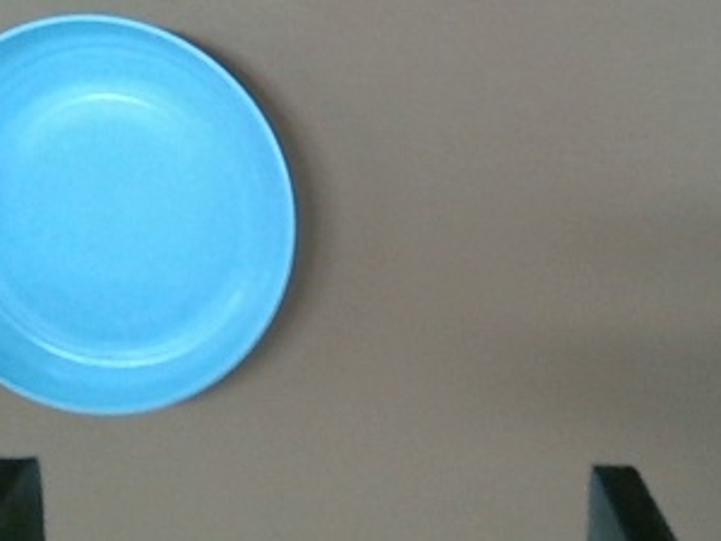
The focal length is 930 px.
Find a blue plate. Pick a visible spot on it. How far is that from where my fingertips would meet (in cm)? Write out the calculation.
Where the fingertips would meet: at (324, 486), depth ≈ 16.4 cm
Blue plate: at (99, 193), depth ≈ 47.4 cm
Forward = object depth - fingertip depth = 47.4 - 16.4 = 31.0 cm
Right of the fingertips ≈ -13.5 cm
Down from the fingertips ≈ -3.7 cm
Total distance = sqrt(forward^2 + right^2 + down^2) = sqrt(31.0^2 + (-13.5)^2 + (-3.7)^2) = 34.0 cm
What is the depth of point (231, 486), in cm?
49.4
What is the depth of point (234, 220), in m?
0.469
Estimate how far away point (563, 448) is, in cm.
48.0
